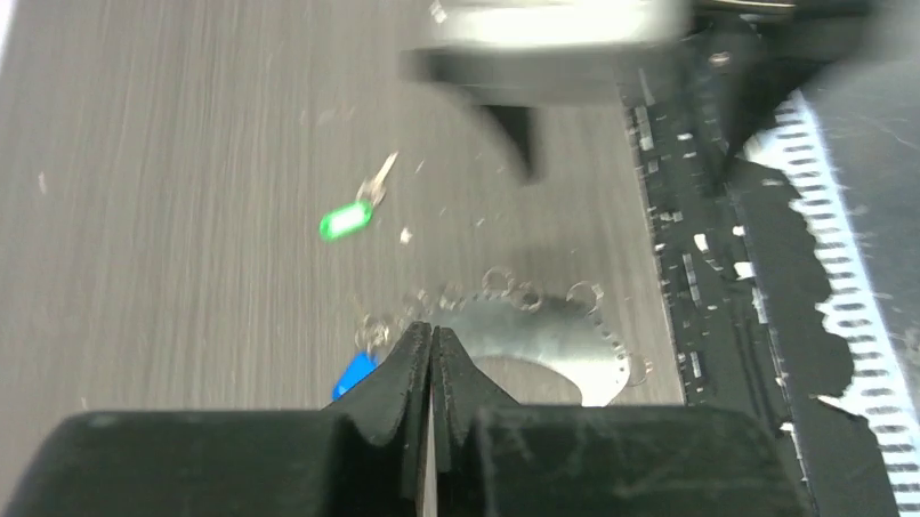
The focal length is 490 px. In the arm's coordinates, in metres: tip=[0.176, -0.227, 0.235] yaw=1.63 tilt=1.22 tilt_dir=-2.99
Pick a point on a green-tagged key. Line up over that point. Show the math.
Green-tagged key: at (347, 219)
Going straight down, the gripper lands at: (506, 401)
Offset right in the image ≈ -0.131 m
Offset up in the image ≈ 0.156 m
Image right, in the arm's axes = (cos(yaw), sin(yaw)) = (cos(1.63), sin(1.63)) = (-0.059, 0.998)
Image up, in the arm's axes = (-sin(yaw), cos(yaw)) = (-0.998, -0.059)
Move = offset right × image right + offset up × image up = -0.131 × (-0.059, 0.998) + 0.156 × (-0.998, -0.059) = (-0.148, -0.140) m
Goal = tip + move = (0.176, -0.227) + (-0.148, -0.140) = (0.028, -0.367) m
Distance to move = √((-0.148)² + (-0.140)²) = 0.204 m
Lined up already (within 0.02 m)? 0.204 ≥ 0.02, so no
